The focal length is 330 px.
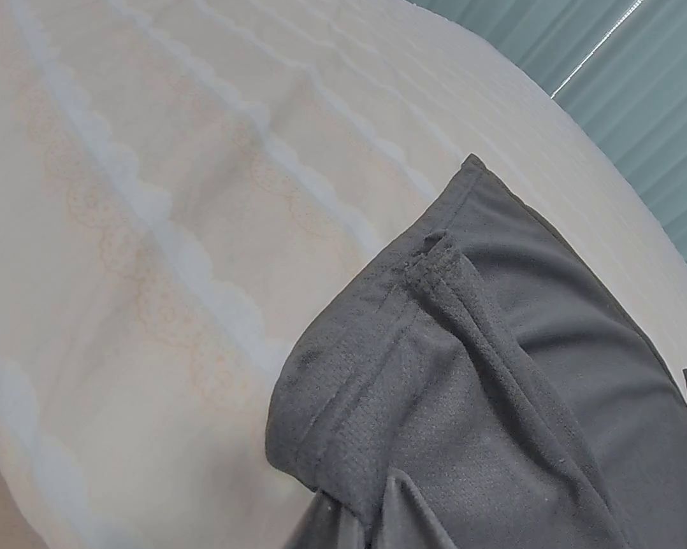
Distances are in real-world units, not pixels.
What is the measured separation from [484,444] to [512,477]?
21 millimetres

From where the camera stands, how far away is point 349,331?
11.8cm

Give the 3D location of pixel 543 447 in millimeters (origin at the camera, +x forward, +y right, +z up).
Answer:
(124, 92, -79)

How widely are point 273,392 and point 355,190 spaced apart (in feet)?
0.38

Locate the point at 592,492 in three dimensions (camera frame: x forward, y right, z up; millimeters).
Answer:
(118, 125, -108)

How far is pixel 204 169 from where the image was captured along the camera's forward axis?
139 mm

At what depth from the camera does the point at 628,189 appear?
781 millimetres

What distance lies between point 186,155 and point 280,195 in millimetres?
47

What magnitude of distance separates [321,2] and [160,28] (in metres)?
0.28

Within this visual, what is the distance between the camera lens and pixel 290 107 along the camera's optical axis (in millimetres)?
193

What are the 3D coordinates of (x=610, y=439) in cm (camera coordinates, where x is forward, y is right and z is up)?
(15.2, 16.6, -10.0)

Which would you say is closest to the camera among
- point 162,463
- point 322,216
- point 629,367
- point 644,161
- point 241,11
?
point 162,463

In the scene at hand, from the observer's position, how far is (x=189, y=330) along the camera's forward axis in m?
0.10

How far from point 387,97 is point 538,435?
270mm

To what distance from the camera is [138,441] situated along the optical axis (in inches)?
3.14

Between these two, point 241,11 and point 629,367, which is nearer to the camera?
point 629,367

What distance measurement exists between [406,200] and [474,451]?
0.14m

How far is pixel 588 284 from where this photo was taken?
209mm

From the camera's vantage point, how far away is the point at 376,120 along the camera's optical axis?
232 millimetres

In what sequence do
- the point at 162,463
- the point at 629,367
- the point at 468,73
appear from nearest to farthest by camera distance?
the point at 162,463
the point at 629,367
the point at 468,73

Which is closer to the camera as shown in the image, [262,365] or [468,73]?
[262,365]

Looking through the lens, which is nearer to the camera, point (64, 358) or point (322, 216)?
point (64, 358)

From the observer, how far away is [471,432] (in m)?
0.12
